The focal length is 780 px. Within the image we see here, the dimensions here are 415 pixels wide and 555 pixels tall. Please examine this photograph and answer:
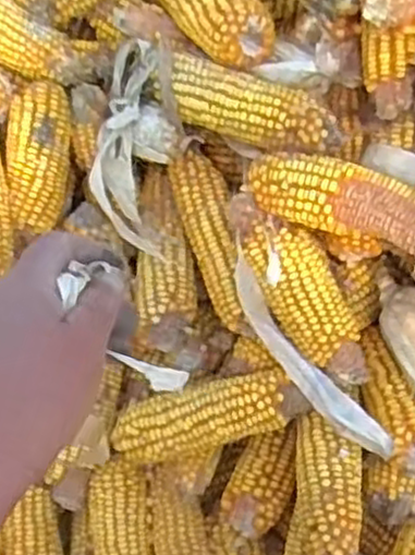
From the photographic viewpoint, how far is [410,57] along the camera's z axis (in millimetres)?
588

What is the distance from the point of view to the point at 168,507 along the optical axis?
66.6 centimetres

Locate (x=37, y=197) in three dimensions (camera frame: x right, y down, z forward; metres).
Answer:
(-0.134, -0.062, 0.627)

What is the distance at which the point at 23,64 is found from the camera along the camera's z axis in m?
0.67

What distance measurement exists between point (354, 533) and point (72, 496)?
26.0 cm

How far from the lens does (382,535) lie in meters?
0.65

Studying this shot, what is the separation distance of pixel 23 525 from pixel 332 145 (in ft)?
1.34

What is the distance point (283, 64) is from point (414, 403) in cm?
28.1

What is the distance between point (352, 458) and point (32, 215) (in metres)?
0.31

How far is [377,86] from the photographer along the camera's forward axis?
596 millimetres

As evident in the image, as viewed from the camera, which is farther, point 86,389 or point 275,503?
point 275,503

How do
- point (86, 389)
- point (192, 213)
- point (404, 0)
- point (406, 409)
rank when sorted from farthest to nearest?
point (192, 213), point (406, 409), point (404, 0), point (86, 389)

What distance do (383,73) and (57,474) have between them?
1.404 feet

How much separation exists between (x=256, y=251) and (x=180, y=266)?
97 millimetres

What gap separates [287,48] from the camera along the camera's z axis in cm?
61.9

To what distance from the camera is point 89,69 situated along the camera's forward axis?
27.74 inches

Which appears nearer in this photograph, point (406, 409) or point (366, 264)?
point (406, 409)

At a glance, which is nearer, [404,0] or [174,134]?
[404,0]

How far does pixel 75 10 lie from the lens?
0.67 m

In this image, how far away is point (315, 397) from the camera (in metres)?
0.59

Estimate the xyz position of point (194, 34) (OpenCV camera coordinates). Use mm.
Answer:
(-10, -193, 636)

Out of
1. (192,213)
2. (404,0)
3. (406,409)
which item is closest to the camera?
(404,0)

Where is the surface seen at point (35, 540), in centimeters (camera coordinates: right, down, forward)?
(-14.9, 22.8, 67.0)
